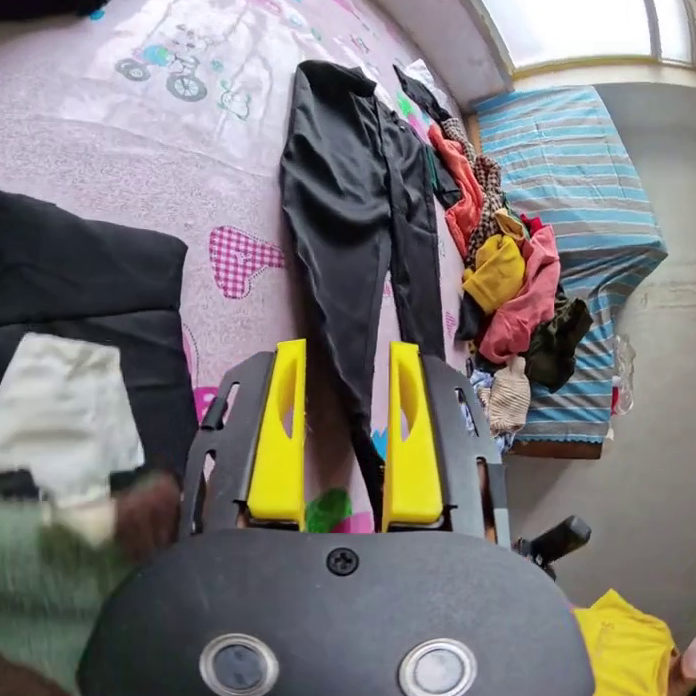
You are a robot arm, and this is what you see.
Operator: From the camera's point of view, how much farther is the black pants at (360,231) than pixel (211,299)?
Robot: approx. 19.1cm
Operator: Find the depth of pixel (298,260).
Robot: approx. 39.7cm
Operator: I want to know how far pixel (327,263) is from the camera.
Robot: approx. 43.5cm
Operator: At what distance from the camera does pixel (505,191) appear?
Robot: approx. 136.5cm
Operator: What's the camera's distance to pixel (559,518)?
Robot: approx. 158.9cm
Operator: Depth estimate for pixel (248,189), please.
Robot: approx. 33.3cm
